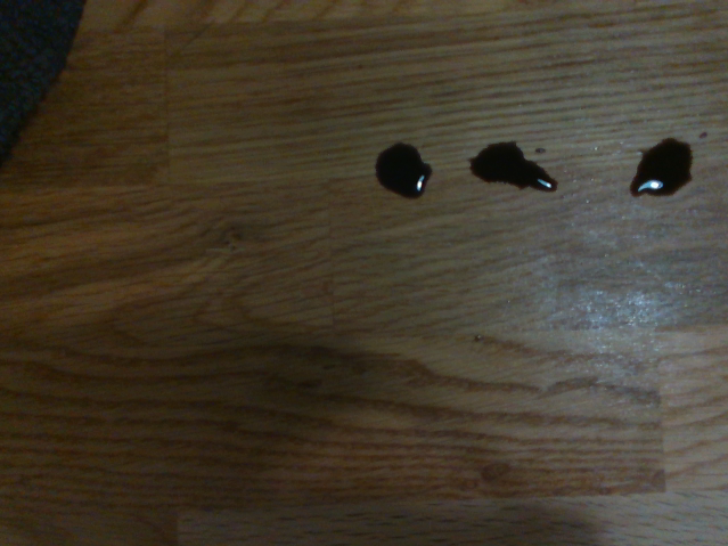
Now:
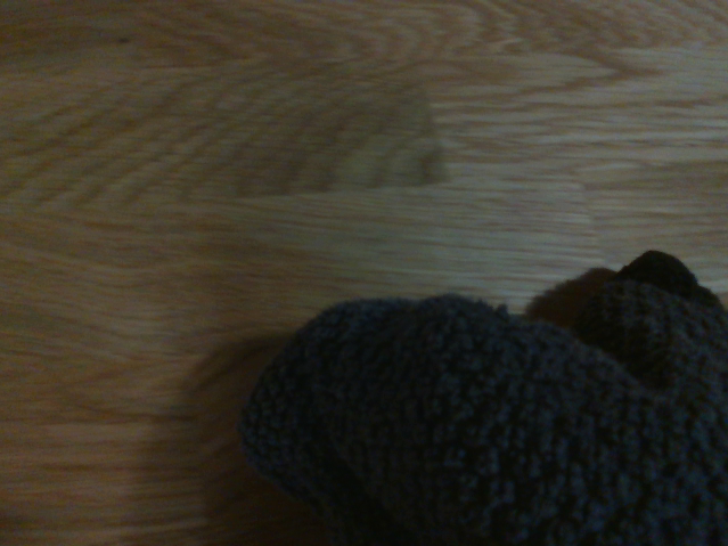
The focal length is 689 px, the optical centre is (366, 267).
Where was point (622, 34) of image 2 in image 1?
out of view
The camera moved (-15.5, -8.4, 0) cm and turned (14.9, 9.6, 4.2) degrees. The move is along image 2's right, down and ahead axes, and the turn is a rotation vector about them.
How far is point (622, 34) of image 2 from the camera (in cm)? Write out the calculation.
Match in image 1: out of view, so can't triangulate
Depth by eye ~ 26.2 cm
